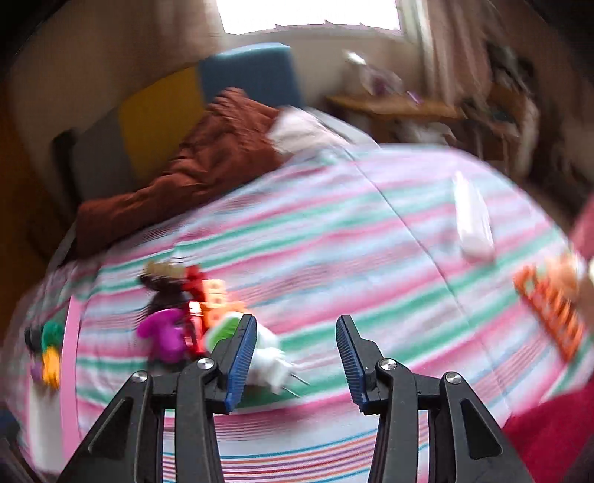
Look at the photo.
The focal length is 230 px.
[request] How far from the camera would you say the green-white plug located at (267, 357) is in mm?
[reply] ~157 mm.
[request] Estimate how far the orange cube located at (215, 297) lies from the green-white plug located at (267, 357) in the physical scene. [mm]
[reply] ~98 mm.
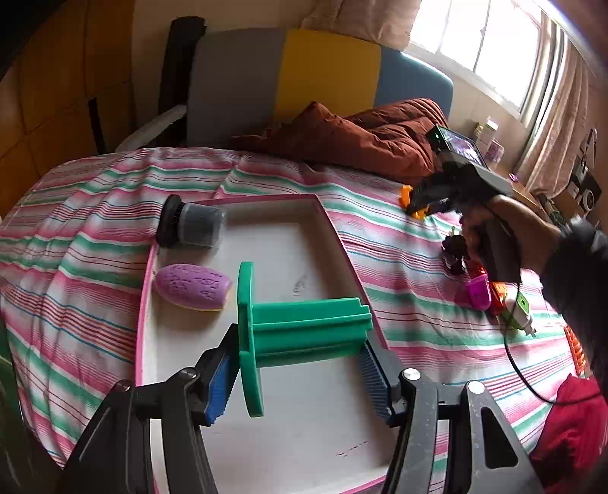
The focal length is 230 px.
[request] How far from the camera would you say the pink-rimmed white tray located at (324, 219) is in mm?
[reply] ~262 mm.
[request] Estimate how far pixel (129, 397) lies from the dark capped jar located at (194, 227) in the physical scene. [mm]
[reply] ~188 mm.
